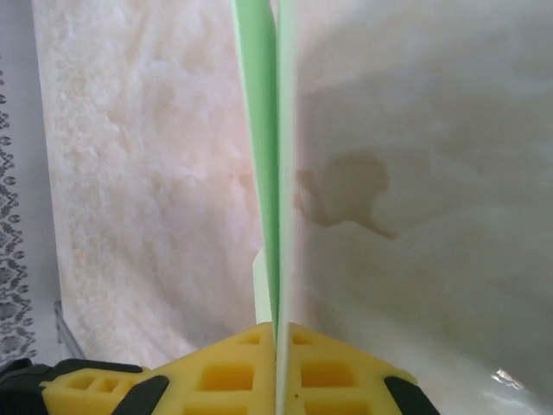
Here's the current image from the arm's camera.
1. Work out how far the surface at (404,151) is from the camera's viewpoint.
approximately 10.0 cm
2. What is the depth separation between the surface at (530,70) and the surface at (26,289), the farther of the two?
approximately 45.5 cm
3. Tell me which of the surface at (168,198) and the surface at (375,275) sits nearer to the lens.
the surface at (375,275)
